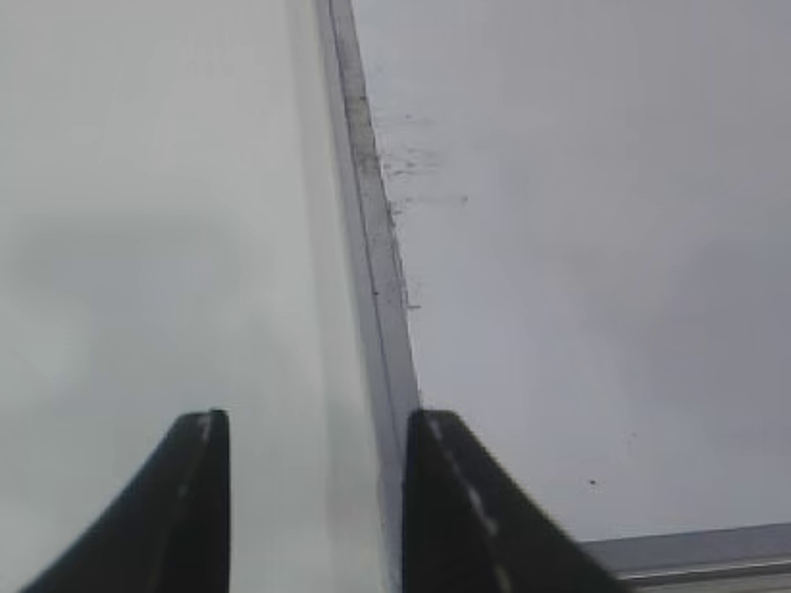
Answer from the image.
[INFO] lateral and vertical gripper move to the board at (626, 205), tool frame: 0.130 m to the right; 0.055 m down.
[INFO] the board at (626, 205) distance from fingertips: 0.304 m.
